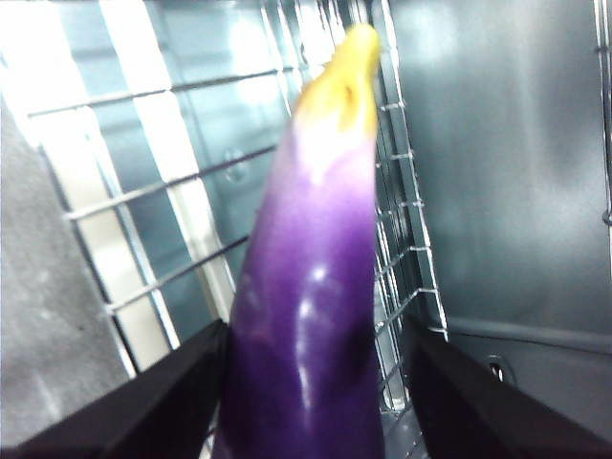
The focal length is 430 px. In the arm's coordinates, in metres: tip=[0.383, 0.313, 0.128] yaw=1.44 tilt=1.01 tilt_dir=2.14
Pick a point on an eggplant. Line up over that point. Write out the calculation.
Eggplant: at (300, 392)
Spot straight below the gripper: (317, 331)
Offset right in the picture ≈ -0.019 m
Offset up in the picture ≈ -0.014 m
Picture right, in the arm's axes = (cos(yaw), sin(yaw)) = (cos(1.44), sin(1.44)) = (0.130, 0.991)
Picture up, in the arm's axes = (-sin(yaw), cos(yaw)) = (-0.991, 0.130)
Move = offset right * picture right + offset up * picture up = -0.019 * (0.130, 0.991) + (-0.014) * (-0.991, 0.130) = (0.011, -0.021) m
Target = tip + move = (0.383, 0.313) + (0.011, -0.021) = (0.394, 0.292) m
Length of the move = sqrt(0.011^2 + (-0.021)^2) = 0.024 m
Lined up before moving (within 0.02 m)? 0.024 >= 0.02, so no
